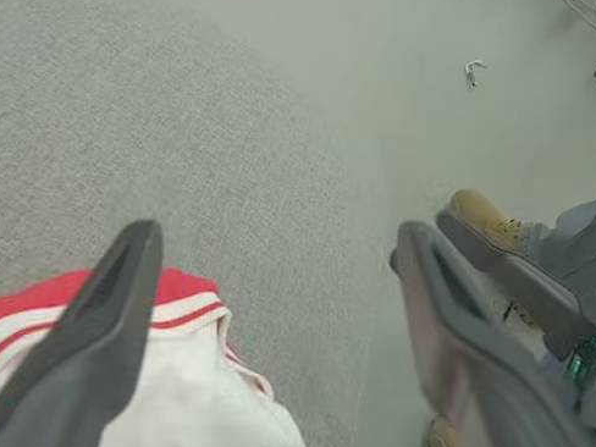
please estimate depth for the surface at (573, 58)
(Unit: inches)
92.7 in
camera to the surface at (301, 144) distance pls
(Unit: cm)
42.7 cm
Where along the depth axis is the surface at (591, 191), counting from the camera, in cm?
170.9 cm
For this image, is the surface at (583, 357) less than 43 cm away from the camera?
Yes
